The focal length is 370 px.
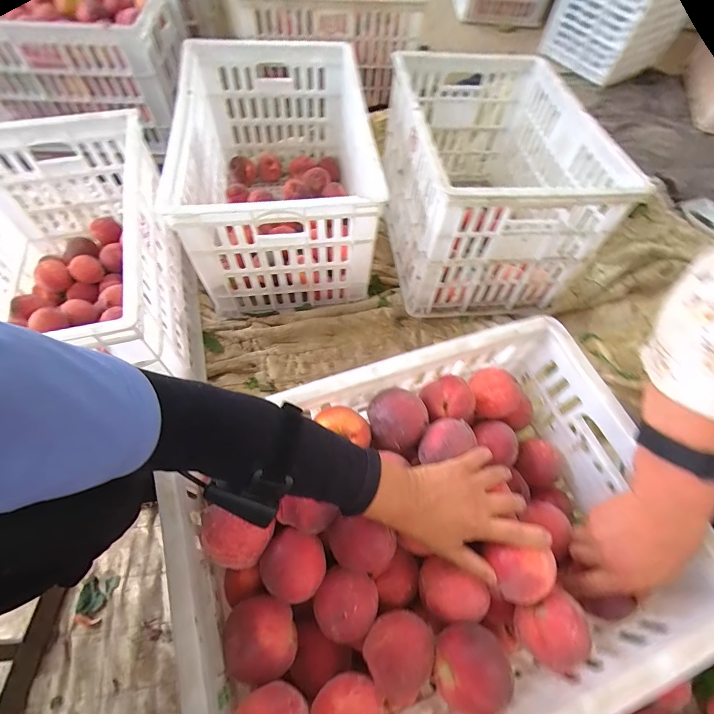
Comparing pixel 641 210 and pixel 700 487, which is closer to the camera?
pixel 700 487

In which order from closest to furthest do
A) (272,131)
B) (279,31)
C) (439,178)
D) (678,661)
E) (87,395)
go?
(87,395) → (678,661) → (439,178) → (272,131) → (279,31)

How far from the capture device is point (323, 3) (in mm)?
887

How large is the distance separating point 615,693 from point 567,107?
3.012 feet

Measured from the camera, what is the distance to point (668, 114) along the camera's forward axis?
126.3 cm

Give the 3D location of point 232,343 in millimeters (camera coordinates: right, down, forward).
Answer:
(-263, -28, 776)

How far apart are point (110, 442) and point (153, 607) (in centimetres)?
50.1

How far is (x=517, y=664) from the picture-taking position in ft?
1.405

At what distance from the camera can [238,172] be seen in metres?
0.948

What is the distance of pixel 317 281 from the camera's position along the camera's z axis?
0.751 m

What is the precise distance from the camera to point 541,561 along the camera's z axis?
0.360 m

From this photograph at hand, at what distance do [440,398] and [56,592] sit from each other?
0.640 metres

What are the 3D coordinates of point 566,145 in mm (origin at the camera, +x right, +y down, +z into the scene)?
(422, -426, 741)

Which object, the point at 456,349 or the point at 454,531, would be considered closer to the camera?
the point at 454,531

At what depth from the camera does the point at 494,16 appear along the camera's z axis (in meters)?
1.521

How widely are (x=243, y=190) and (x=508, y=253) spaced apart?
0.668 m

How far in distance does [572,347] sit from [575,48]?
1.466m

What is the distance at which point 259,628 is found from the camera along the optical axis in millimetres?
340

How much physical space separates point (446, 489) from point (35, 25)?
3.500 feet

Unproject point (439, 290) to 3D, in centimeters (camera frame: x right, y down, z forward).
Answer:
(16.6, -13.4, 74.2)

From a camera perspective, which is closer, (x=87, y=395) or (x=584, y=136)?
(x=87, y=395)

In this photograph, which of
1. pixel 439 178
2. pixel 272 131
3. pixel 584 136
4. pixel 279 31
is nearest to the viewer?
pixel 439 178

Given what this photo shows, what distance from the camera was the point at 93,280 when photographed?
0.760 m
